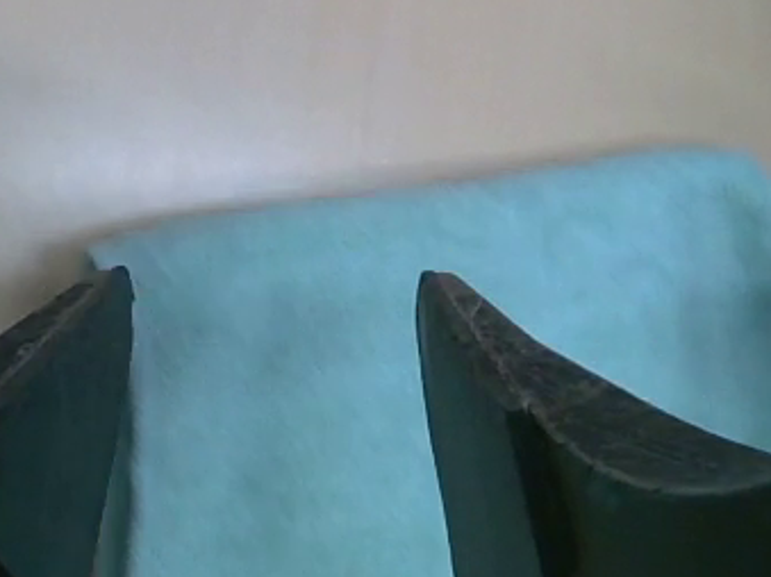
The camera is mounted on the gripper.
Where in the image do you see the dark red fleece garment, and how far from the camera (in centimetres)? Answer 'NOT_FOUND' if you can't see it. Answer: NOT_FOUND
